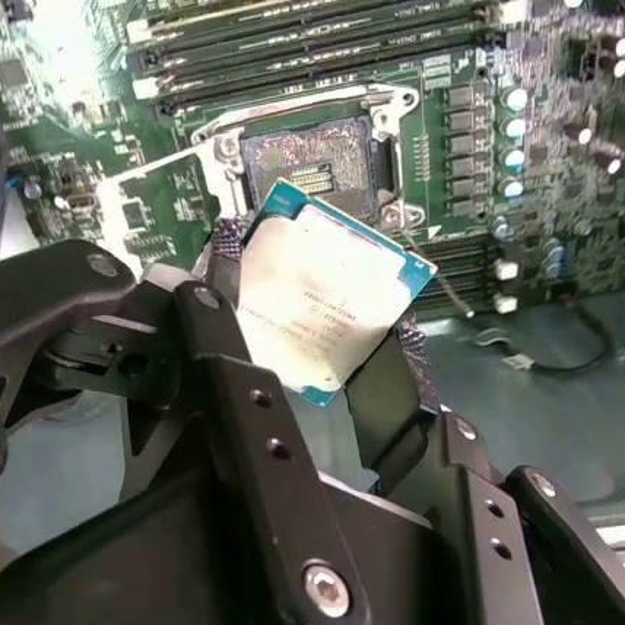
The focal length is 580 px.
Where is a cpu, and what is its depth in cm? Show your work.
Pixel: (332, 300)
Endpoints: (240, 255), (383, 339)
Apparent size = √((383 - 240)² + (339 - 255)²) = 166 px
True size ≈ 4.3 cm
Depth = focal length × true size / apparent size = 580 × 4.3 / 166 = 15.0 cm
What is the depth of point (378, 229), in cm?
28.5
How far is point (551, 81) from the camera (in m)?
0.25
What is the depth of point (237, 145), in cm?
26.0
